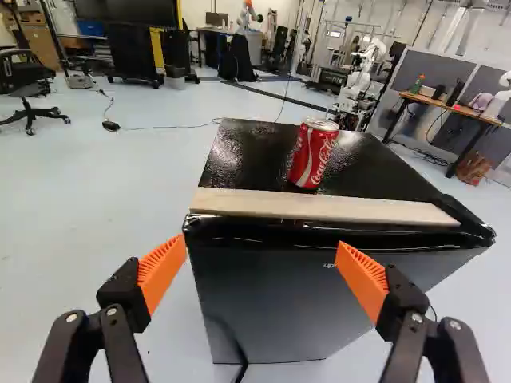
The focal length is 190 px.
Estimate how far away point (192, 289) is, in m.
0.908
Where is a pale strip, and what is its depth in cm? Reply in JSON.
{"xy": [319, 204], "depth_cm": 30.8}
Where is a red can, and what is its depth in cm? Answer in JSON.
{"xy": [314, 156], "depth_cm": 28.9}
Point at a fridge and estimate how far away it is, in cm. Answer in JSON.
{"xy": [267, 295], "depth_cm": 36.1}
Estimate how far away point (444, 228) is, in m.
0.304
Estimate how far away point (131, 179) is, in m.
1.476
